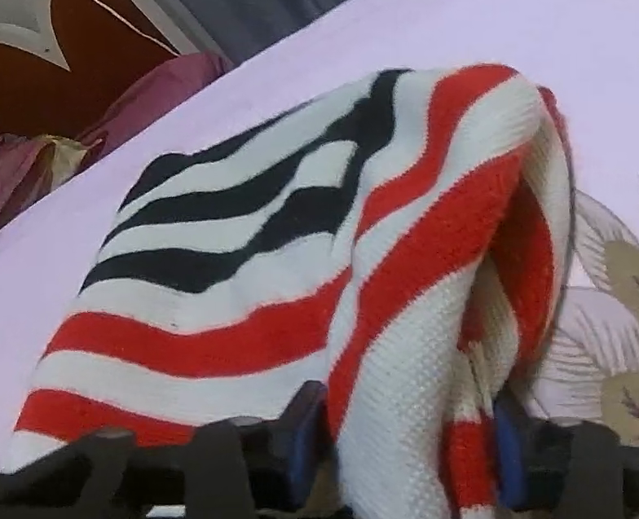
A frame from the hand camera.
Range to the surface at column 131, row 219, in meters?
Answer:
roughly 0.250 m
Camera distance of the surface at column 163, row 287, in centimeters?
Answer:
roughly 20.7 cm
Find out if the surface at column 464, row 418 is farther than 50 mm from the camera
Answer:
yes
